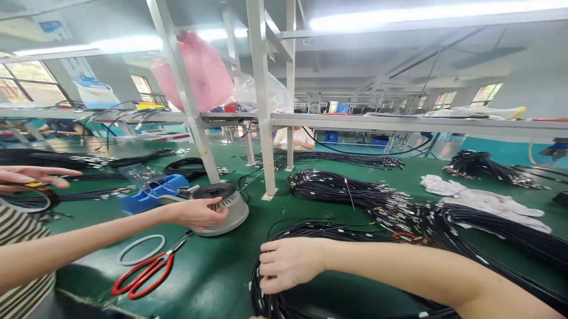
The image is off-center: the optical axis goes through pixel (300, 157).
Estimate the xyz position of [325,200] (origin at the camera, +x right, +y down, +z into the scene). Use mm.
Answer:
(99, 221, 541)

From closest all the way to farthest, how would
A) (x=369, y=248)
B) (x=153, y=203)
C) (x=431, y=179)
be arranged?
(x=369, y=248) < (x=153, y=203) < (x=431, y=179)

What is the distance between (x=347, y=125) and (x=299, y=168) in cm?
47.7

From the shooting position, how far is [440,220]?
399 millimetres

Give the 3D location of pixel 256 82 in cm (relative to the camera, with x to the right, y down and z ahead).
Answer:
(-11.9, -27.9, 38.7)

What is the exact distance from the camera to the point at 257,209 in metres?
0.514

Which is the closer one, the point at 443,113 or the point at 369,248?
the point at 369,248

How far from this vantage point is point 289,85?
63.4cm

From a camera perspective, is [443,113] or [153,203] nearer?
[443,113]

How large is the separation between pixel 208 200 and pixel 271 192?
0.268 m

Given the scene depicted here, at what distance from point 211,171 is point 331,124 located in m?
0.576

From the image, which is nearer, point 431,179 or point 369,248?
point 369,248

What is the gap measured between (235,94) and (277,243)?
76.9cm

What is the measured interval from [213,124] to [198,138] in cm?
10.6

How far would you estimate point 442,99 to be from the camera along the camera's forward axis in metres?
7.356

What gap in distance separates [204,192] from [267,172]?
0.684 feet

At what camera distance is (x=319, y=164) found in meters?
0.923

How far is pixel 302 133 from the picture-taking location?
1520mm

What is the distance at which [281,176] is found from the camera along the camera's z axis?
764 mm

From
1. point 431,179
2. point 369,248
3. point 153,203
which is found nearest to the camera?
point 369,248

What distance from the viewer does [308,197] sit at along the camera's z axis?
0.554 meters

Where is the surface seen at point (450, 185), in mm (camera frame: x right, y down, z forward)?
(728, 179, 669)

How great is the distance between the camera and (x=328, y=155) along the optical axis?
3.654ft
